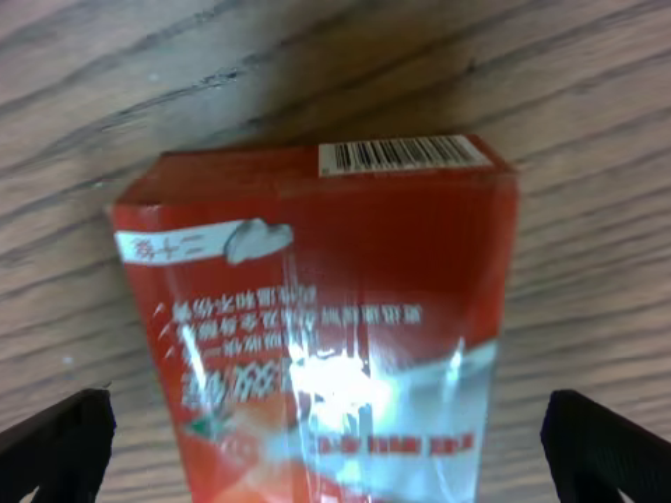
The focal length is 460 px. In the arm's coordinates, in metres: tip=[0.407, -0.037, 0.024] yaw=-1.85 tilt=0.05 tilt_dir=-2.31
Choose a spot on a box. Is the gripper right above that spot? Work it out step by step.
Box: pixel (315, 256)
Where the gripper would land: (320, 414)
Error right in the picture ~ -0.001 m
Error up in the picture ~ 0.036 m
Picture right, in the arm's axes = (cos(yaw), sin(yaw)) = (cos(-1.85), sin(-1.85)) = (-0.276, -0.961)
Picture up, in the arm's axes = (-sin(yaw), cos(yaw)) = (0.961, -0.276)
Move = error right * picture right + error up * picture up = -0.001 * (-0.276, -0.961) + 0.036 * (0.961, -0.276) = (0.035, -0.009) m
New position = tip + move = (0.407, -0.037) + (0.035, -0.009) = (0.442, -0.046) m
Distance to move = sqrt(0.035**2 + (-0.009)**2) = 0.036 m
Lined up (within 0.02 m)? 0.036 >= 0.02, so no
